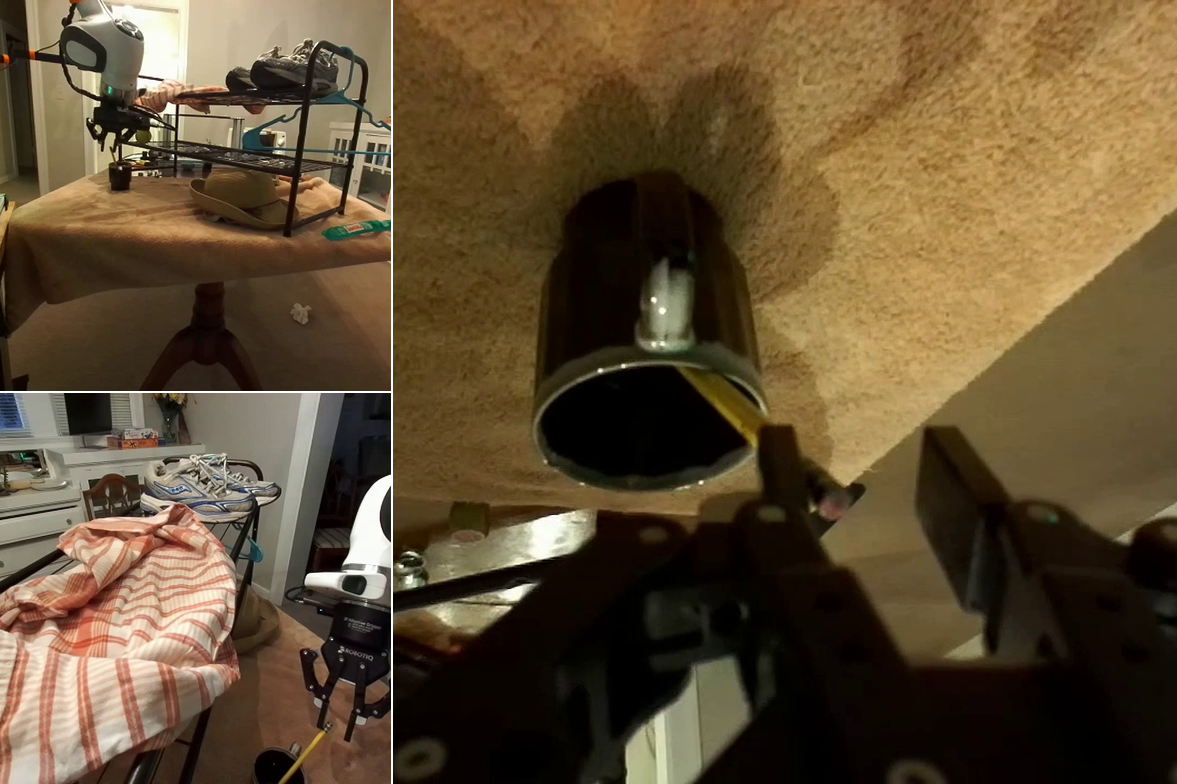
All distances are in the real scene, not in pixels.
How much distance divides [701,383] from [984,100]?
0.13 m

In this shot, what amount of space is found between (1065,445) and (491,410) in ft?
6.05

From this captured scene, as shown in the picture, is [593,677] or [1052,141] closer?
[593,677]

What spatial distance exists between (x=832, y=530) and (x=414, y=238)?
2.00m

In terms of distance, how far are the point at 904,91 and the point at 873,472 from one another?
172.9 centimetres

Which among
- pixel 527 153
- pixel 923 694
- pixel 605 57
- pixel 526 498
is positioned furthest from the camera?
pixel 526 498

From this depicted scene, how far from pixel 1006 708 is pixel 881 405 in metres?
0.31

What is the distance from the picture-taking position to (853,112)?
0.850 ft

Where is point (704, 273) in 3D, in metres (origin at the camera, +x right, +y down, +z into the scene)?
(-0.024, -0.036, 0.239)

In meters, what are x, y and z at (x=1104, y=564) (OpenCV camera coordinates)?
(0.046, 0.025, 0.121)

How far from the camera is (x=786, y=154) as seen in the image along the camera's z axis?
0.27 metres

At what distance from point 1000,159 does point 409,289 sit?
0.22 meters

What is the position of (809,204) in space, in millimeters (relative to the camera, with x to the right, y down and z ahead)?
(8, -67, 288)

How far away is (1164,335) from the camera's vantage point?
5.572 feet

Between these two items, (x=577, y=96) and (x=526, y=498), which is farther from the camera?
(x=526, y=498)

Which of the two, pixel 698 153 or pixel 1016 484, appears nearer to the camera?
pixel 698 153

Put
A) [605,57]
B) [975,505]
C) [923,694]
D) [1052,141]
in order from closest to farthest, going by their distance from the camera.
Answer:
[923,694], [975,505], [605,57], [1052,141]

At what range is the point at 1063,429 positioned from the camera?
195.0 cm

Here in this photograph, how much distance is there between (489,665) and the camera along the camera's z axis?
0.09 metres

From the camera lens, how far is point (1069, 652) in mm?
93

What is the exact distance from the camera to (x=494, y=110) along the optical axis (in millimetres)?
236

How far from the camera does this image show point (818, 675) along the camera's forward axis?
8.5cm

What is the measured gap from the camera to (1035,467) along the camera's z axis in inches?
82.22
